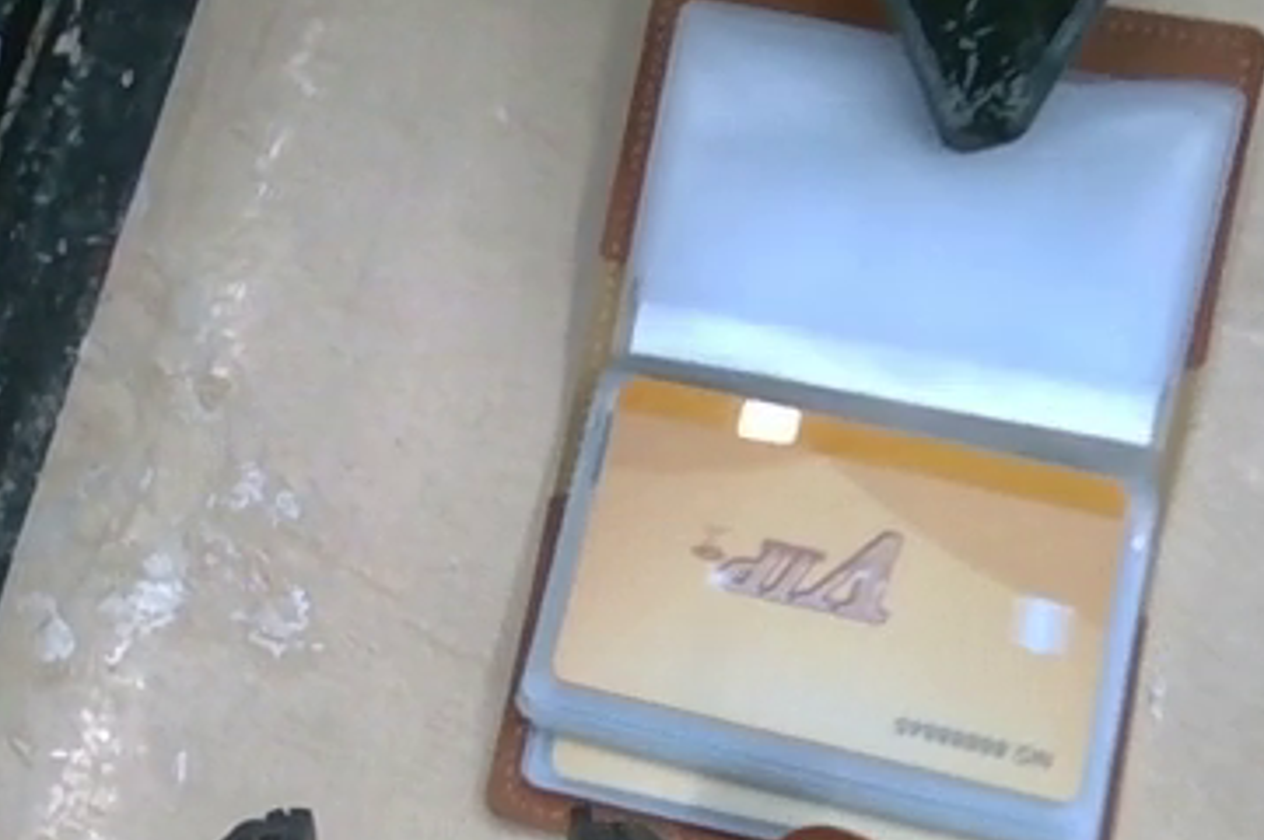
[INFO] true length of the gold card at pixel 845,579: 3.5 in.
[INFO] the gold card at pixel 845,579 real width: 2.1 in.
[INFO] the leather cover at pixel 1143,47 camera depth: 10.0 in.
